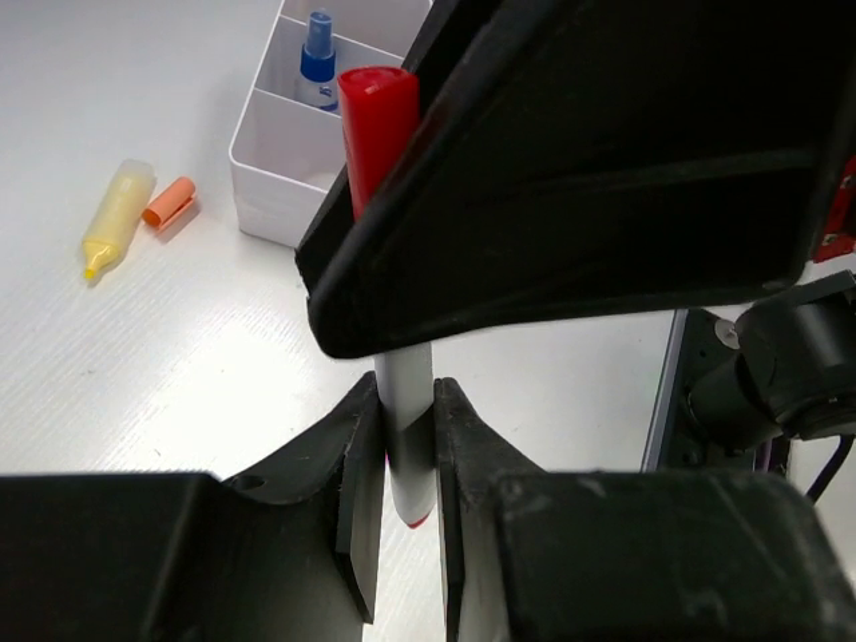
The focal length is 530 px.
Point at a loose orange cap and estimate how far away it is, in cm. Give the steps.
Location: (170, 203)
Edges: (148, 225), (193, 183)
Size in pixels = sqrt((193 - 148)**2 + (225 - 183)**2) = 62 px
True size ~ 4.3 cm
Depth = focal length * true size / size in pixels = 530 * 4.3 / 62 = 36.8 cm
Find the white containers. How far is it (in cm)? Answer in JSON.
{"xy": [274, 162], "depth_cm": 37.7}
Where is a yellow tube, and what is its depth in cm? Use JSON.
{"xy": [114, 220], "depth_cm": 34.9}
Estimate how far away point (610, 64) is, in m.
0.07
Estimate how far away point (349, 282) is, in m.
0.08
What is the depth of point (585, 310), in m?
0.09
